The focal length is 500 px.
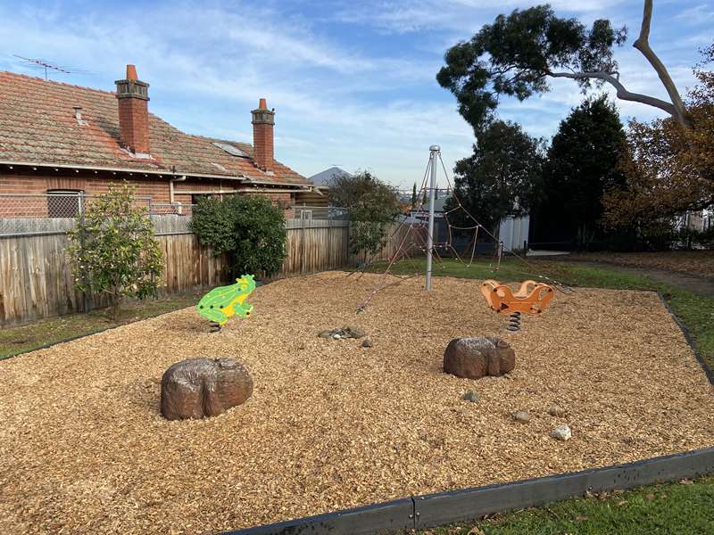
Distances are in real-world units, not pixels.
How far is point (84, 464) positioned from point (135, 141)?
12.0m

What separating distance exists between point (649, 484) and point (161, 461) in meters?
3.65

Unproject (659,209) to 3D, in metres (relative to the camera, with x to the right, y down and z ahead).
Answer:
(11.20, -2.17, 18.47)

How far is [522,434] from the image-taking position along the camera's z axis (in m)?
4.31

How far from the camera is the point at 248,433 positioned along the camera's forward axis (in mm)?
4332

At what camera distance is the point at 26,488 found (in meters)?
3.57

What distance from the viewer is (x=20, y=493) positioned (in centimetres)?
350

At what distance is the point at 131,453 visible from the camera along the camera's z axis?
13.2ft

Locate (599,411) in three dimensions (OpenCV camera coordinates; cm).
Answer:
(235, 140, 482)

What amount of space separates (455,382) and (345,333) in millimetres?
2395

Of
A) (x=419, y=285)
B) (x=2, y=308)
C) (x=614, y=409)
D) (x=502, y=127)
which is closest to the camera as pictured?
(x=614, y=409)

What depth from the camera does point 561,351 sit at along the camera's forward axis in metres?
6.88

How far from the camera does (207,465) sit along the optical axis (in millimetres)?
3828

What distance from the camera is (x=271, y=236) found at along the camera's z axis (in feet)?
40.3

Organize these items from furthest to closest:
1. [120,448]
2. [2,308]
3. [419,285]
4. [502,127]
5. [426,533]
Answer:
[502,127]
[419,285]
[2,308]
[120,448]
[426,533]

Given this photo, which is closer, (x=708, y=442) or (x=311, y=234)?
(x=708, y=442)

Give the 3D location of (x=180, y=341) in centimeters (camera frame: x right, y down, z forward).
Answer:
(-257, 107, 725)

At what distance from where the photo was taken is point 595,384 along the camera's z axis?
5.57 meters

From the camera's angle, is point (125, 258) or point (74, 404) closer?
point (74, 404)

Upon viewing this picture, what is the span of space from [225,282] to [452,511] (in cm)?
1028

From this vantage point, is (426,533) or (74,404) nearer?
(426,533)

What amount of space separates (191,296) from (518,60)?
16110 mm

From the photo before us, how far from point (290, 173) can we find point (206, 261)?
32.1ft
